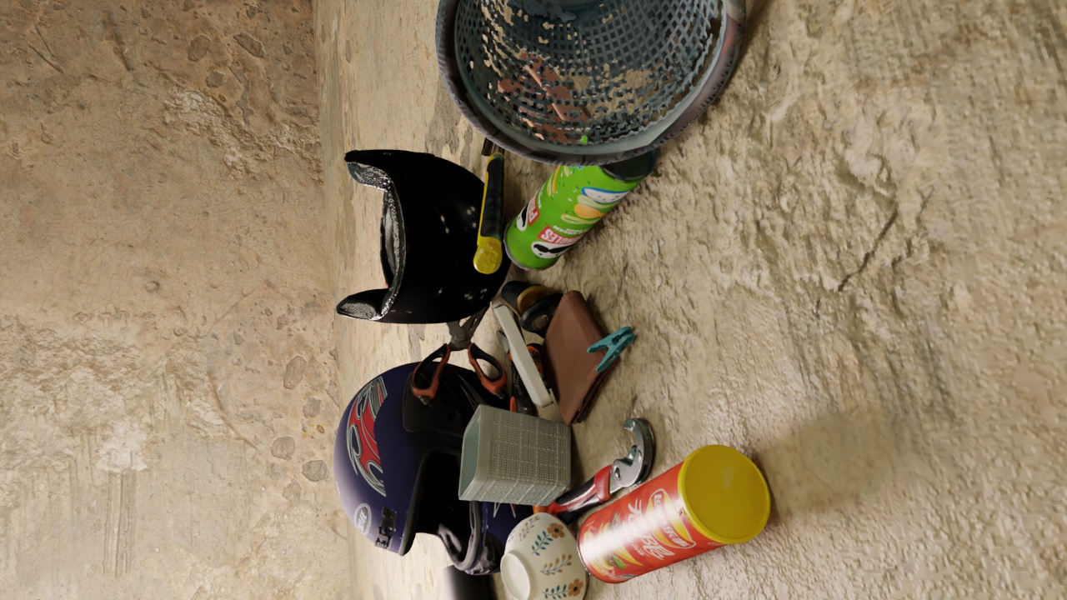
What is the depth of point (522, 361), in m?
0.862
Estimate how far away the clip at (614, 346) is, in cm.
74.8
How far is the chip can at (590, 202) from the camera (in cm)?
77.7
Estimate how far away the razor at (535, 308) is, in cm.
93.6
